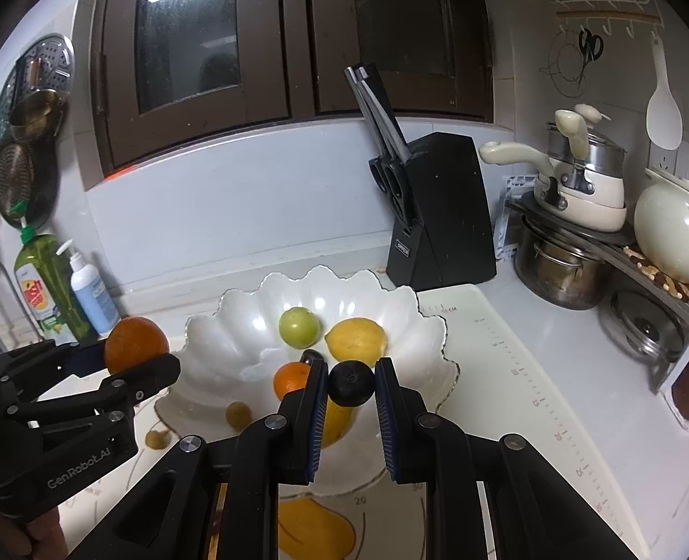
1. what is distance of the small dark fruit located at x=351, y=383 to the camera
roughly 111 millimetres
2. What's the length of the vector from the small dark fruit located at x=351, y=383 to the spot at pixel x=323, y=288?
roughly 258 millimetres
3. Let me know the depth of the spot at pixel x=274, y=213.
roughly 430 millimetres
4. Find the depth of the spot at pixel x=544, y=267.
roughly 366 millimetres
